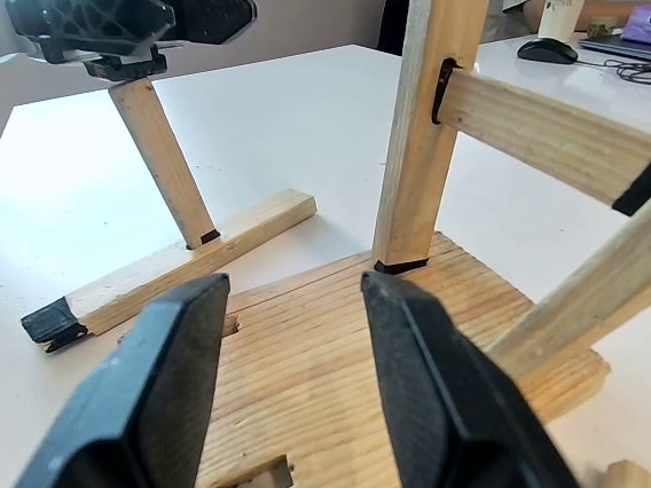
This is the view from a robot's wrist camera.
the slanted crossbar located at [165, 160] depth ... 22 cm
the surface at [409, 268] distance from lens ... 23 cm
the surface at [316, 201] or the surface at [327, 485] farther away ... the surface at [316, 201]
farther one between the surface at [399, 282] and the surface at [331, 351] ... the surface at [331, 351]
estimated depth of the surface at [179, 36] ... 20 cm
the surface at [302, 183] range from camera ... 36 cm
